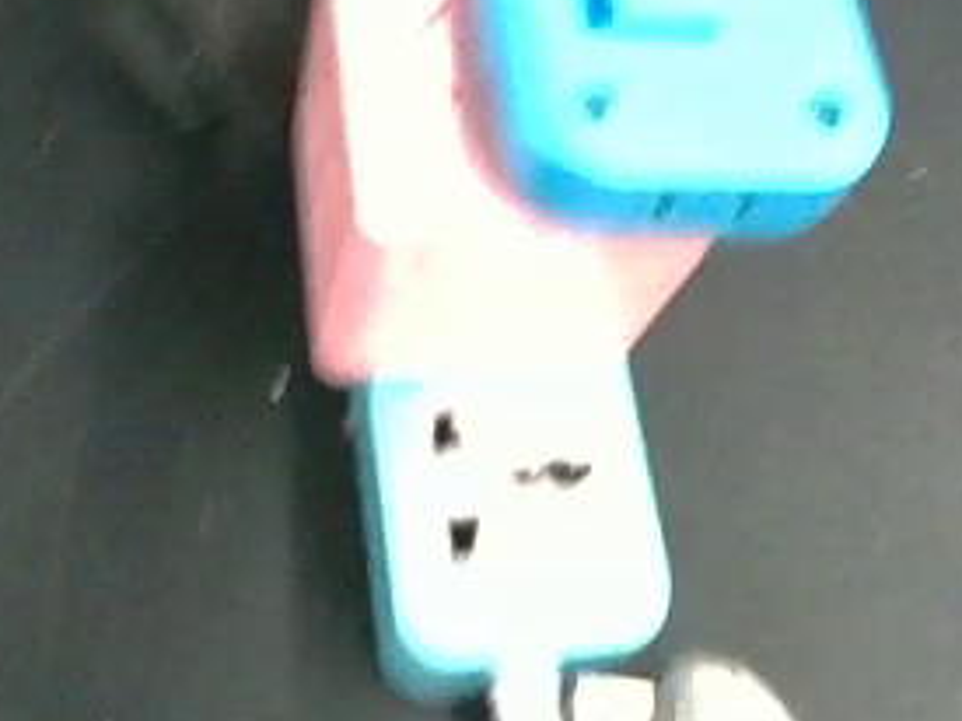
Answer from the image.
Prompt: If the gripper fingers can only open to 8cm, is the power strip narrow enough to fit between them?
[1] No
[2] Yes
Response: 2

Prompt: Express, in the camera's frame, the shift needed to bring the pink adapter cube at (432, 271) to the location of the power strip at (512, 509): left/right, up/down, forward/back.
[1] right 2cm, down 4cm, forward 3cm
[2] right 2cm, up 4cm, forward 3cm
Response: 1

